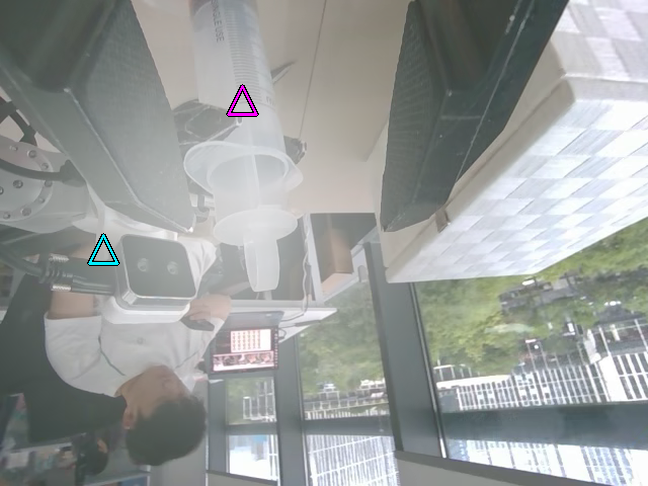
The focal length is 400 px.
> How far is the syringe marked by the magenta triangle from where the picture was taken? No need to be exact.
20cm.
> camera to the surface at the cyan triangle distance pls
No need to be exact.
It's roughly 21cm from the lens.
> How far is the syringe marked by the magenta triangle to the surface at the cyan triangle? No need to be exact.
roughly 11cm
